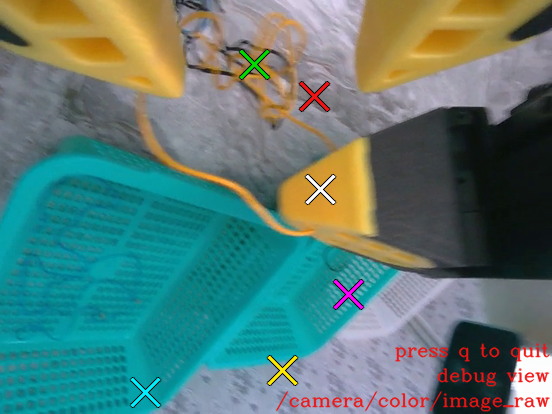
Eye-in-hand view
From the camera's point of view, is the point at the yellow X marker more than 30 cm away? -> Yep
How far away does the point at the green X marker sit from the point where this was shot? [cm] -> 31.9 cm
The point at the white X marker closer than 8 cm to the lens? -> Nope
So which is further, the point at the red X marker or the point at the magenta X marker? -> The point at the magenta X marker
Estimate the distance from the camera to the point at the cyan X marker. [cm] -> 45.0 cm
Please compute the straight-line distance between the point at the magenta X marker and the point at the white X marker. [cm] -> 50.6 cm
